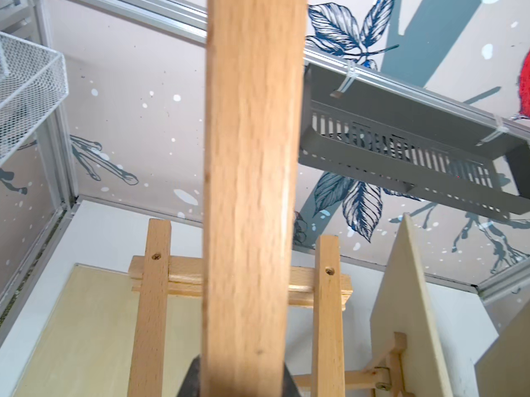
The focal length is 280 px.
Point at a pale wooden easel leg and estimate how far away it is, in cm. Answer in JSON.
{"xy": [144, 394], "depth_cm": 16.3}
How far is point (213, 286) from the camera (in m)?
0.062
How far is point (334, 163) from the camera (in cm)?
39.6
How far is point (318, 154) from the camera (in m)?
0.378
